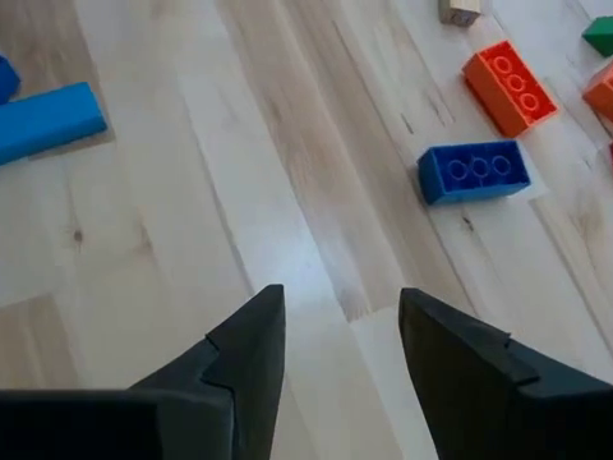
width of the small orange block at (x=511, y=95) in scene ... 39 mm
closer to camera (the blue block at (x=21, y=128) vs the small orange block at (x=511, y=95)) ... the blue block
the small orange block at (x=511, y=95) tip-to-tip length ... 64 mm
